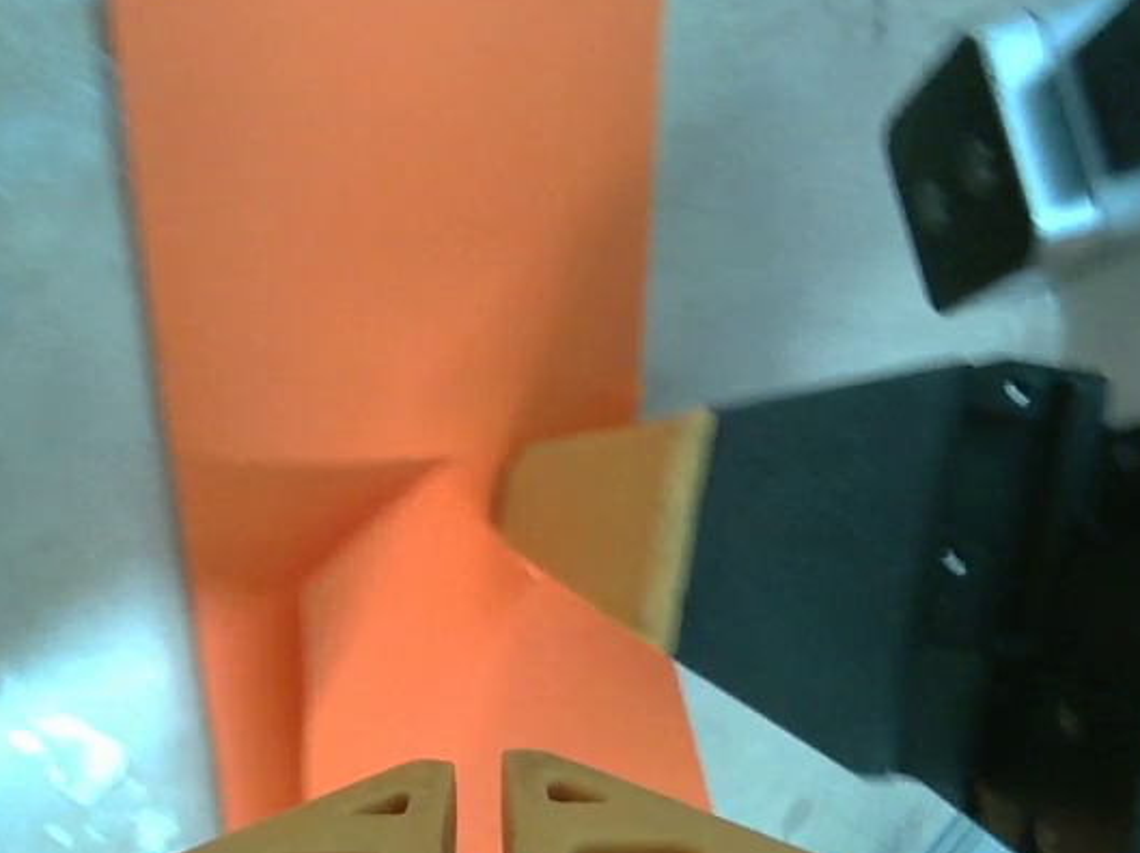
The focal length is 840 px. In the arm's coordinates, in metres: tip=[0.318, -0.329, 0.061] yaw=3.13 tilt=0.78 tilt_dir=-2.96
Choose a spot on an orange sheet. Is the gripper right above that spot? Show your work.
Orange sheet: at (391, 166)
Spot straight below the gripper: (266, 650)
Error right in the image ≈ 0.024 m
Error up in the image ≈ 0.067 m
Image right, in the arm's axes = (cos(yaw), sin(yaw)) = (cos(3.13), sin(3.13)) = (-1.000, 0.012)
Image up, in the arm's axes = (-sin(yaw), cos(yaw)) = (-0.012, -1.000)
Move = error right * image right + error up * image up = 0.024 * (-1.000, 0.012) + 0.067 * (-0.012, -1.000) = (-0.025, -0.067) m
Goal = tip + move = (0.318, -0.329) + (-0.025, -0.067) = (0.293, -0.396) m
Distance to move = sqrt((-0.025)^2 + (-0.067)^2) = 0.072 m
Lined up (within 0.02 m)? 0.072 >= 0.02, so no
